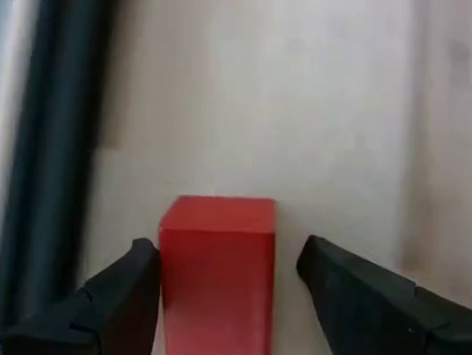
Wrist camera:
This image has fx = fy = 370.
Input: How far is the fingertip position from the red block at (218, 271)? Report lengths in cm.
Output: 2.0
